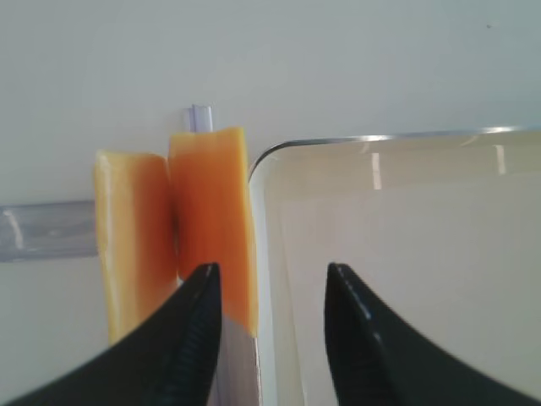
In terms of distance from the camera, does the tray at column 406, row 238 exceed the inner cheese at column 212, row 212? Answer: Yes
